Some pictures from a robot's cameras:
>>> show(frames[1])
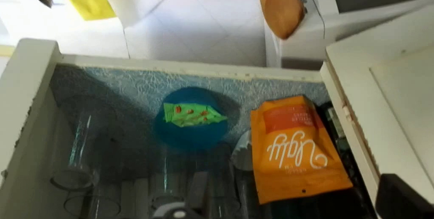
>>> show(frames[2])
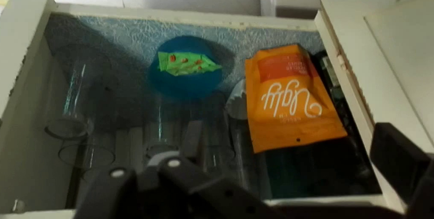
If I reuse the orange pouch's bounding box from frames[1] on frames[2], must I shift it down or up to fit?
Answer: Up.
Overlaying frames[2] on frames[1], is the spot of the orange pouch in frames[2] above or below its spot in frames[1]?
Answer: Above.
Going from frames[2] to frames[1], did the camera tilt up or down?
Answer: Up.
